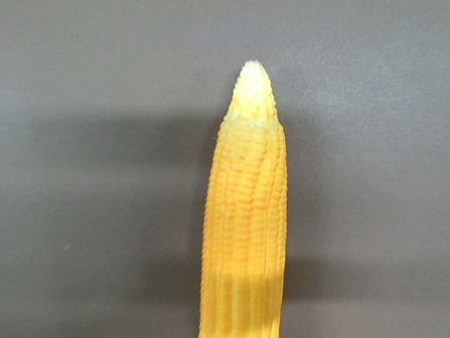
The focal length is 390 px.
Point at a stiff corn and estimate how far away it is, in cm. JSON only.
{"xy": [244, 252], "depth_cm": 20.2}
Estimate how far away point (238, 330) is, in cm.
21.2
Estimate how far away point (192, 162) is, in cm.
23.6
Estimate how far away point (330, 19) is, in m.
0.214
